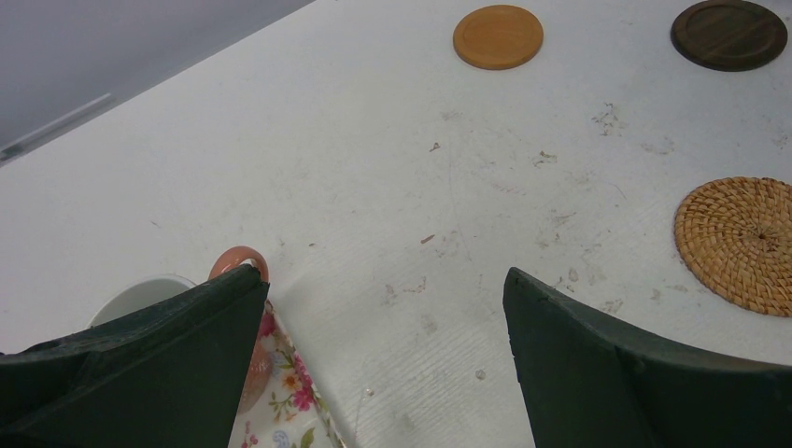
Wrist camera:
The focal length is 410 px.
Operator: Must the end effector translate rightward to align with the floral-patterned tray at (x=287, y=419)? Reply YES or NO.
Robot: NO
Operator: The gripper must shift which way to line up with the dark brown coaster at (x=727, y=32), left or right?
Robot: For alignment with the dark brown coaster at (x=727, y=32), the direction of travel is right.
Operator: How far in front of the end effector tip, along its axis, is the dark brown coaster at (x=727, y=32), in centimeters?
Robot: Only counting the approach direction, the dark brown coaster at (x=727, y=32) is forward of the fingertip plane by 29.4 cm.
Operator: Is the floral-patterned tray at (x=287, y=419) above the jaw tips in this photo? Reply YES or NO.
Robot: NO.
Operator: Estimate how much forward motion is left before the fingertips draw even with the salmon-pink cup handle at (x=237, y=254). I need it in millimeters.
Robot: Along where the gripper points, the separation between its tips and the salmon-pink cup handle at (x=237, y=254) is 68 mm.
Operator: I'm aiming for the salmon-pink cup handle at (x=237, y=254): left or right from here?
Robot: With respect to the fingers, the salmon-pink cup handle at (x=237, y=254) is located on the left.
